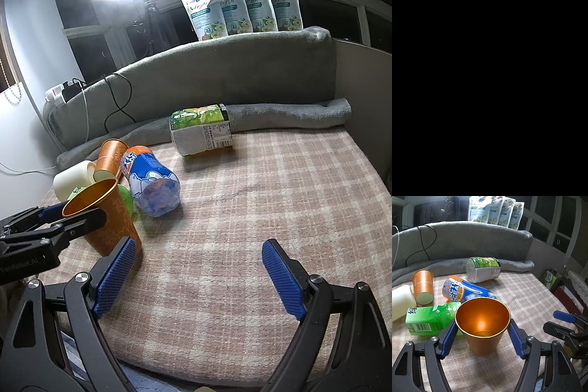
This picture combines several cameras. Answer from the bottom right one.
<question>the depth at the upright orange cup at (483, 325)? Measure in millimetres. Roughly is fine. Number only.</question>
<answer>155</answer>
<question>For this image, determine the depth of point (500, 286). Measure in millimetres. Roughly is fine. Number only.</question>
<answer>318</answer>
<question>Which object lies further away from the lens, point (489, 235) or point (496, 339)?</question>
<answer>point (489, 235)</answer>
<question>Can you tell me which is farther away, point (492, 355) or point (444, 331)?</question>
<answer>point (492, 355)</answer>
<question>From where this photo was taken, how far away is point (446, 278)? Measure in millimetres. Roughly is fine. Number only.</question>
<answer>300</answer>
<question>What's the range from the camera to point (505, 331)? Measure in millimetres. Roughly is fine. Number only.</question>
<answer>196</answer>
